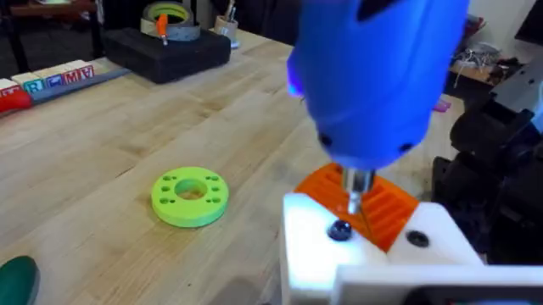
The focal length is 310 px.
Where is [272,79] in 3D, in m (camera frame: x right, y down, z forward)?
(0.009, -0.183, 0.737)

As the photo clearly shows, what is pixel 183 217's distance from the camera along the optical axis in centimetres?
33.3

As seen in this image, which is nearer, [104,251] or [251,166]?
[104,251]

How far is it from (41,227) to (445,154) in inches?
24.84

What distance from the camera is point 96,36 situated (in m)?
2.527

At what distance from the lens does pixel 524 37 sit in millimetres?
1646

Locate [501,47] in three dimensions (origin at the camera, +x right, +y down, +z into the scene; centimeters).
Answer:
(136.0, -63.8, 181.2)

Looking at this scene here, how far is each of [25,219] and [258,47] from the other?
0.736 meters

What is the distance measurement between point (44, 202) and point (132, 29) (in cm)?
46.2

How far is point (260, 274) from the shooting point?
1.027ft

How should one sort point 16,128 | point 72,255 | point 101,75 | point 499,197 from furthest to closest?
point 101,75 > point 16,128 > point 499,197 > point 72,255

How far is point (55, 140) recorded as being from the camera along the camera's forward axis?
0.426 metres

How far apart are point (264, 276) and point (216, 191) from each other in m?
0.119

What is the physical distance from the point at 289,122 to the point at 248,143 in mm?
117

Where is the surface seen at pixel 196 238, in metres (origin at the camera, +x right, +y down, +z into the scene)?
(-0.079, 0.090, 0.336)

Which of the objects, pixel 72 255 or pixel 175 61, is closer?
pixel 72 255

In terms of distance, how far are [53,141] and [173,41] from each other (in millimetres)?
327

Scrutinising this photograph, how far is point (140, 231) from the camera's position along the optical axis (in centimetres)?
33.1

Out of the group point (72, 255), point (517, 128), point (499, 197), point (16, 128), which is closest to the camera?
point (72, 255)

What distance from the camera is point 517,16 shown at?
172.6 centimetres

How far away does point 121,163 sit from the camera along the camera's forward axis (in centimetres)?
41.2

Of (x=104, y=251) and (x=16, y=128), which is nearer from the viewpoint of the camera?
(x=104, y=251)

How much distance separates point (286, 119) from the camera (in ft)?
1.920
